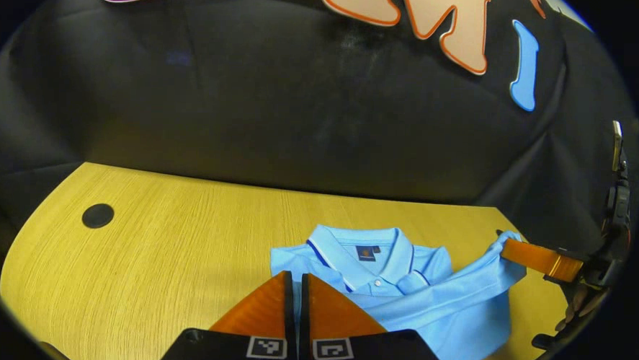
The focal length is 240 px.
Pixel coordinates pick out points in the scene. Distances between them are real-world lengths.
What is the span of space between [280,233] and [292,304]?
20.1 cm

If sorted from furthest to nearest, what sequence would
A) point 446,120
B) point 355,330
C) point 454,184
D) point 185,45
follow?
1. point 454,184
2. point 446,120
3. point 185,45
4. point 355,330

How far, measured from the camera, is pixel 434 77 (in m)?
0.296

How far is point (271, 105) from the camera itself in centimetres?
27.7

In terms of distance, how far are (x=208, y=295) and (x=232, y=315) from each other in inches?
5.53

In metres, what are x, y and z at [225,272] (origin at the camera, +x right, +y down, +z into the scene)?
(-0.101, 0.116, 0.220)

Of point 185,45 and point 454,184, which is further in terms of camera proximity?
point 454,184

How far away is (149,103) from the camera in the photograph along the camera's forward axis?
0.744 feet

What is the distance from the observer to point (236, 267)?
230 mm

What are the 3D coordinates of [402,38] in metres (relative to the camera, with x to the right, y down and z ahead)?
(0.120, -0.221, 0.249)

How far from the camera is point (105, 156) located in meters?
0.251

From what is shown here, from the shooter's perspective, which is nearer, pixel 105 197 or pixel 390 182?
pixel 105 197

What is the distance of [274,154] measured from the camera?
0.325 meters

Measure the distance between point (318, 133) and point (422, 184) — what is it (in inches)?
10.29

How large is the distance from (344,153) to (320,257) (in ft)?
0.583

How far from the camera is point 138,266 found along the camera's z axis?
7.08 inches

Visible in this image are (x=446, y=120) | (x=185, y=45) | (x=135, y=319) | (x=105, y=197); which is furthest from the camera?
(x=446, y=120)

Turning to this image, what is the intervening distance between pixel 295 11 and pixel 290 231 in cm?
32.5

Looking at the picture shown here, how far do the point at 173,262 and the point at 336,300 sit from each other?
202 mm

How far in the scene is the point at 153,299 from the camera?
15.5 cm

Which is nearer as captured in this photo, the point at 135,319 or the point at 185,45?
the point at 135,319

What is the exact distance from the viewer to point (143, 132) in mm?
249

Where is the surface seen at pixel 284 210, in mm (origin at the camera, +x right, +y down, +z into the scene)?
(-53, 52, 342)
